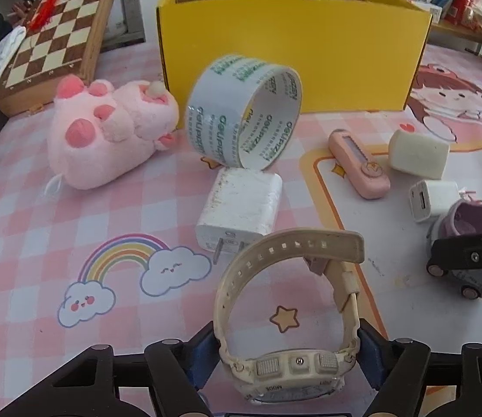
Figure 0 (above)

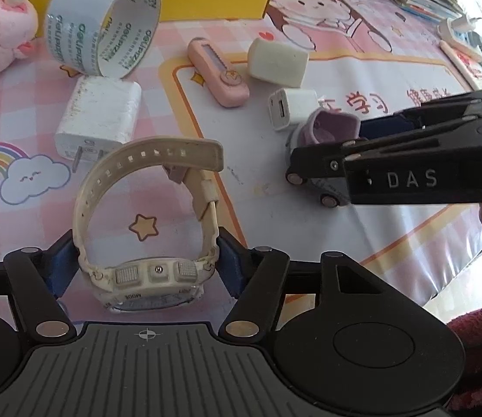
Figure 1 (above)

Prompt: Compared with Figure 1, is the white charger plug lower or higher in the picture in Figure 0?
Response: Lower

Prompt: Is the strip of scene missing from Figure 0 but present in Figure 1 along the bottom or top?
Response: Bottom

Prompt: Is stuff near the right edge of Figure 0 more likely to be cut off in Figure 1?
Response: No

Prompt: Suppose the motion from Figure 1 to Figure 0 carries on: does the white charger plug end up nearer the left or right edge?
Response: Right

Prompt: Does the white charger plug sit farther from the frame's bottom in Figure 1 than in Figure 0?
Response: Yes

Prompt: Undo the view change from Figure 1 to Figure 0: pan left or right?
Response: Right

